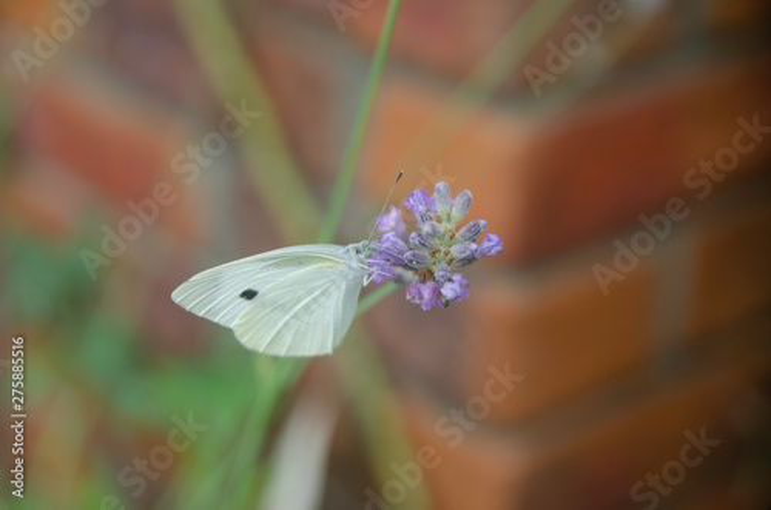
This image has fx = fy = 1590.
distance the red brick at <555, 336> to the point at <580, 231>	5.5 cm.
the point at <582, 170> depth from viewpoint	75.5 cm.
nearest pick (the red brick at <555, 336>, the point at <16, 87>)	The red brick at <555, 336>.
viewer distance to the point at <580, 231>	77.3 cm.
Distance (the point at <582, 170>, the point at <745, 131>)	11.4 cm.
camera depth of the point at <745, 131>	81.9 cm.
